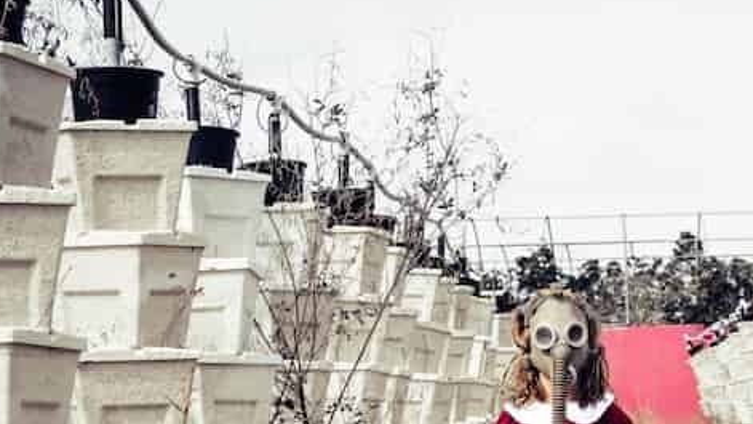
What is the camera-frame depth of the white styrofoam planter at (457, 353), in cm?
1241.4
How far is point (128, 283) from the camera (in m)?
4.57
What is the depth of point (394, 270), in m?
8.59
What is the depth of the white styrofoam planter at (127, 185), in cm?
453.1
